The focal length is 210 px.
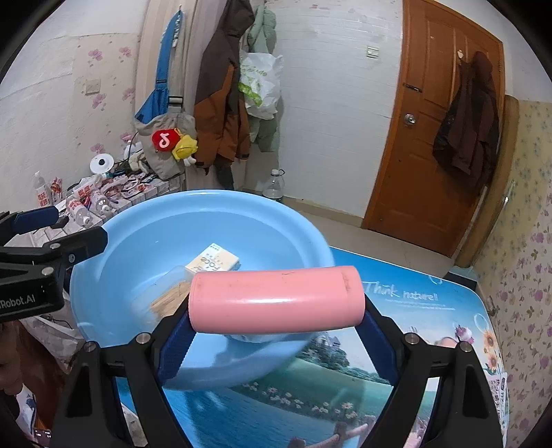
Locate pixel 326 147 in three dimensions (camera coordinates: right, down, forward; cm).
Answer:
(33.5, -59.7, 130.5)

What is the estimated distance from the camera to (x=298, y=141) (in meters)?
1.348

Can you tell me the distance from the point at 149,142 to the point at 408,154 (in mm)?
1472

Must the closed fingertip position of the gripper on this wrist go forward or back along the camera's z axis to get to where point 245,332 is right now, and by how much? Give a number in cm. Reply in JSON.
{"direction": "back", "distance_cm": 4.2}

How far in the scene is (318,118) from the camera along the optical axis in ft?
3.978

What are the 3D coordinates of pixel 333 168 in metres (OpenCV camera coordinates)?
(0.391, -0.469, 1.368)

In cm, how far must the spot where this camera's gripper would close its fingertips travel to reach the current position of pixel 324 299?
4.7

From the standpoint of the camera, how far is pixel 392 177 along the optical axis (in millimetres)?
1238

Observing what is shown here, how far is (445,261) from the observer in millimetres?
1281

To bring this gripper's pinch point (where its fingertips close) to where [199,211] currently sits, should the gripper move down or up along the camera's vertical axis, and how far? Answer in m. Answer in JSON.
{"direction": "up", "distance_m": 0.070}

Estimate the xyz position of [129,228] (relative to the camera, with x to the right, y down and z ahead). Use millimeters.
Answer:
(-178, -9, 208)

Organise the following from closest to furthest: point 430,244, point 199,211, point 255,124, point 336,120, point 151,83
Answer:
point 199,211 < point 151,83 < point 255,124 < point 336,120 < point 430,244

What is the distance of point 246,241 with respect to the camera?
0.273 m

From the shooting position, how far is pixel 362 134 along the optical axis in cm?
117.4

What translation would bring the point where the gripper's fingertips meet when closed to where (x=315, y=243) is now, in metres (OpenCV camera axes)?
(0.036, -0.030, 0.072)

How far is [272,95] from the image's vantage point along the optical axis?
863mm

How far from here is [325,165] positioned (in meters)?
1.377

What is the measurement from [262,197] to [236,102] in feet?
2.481

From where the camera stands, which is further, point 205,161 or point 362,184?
point 362,184

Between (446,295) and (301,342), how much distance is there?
0.338 metres

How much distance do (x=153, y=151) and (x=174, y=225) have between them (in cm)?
70.7

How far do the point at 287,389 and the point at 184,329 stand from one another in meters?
0.136

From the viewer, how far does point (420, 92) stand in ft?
2.798

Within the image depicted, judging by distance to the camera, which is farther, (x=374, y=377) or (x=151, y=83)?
(x=151, y=83)

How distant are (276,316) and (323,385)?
0.141 m

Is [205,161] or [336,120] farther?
[336,120]

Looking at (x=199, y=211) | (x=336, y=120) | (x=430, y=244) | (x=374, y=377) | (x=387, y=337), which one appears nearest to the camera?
(x=387, y=337)
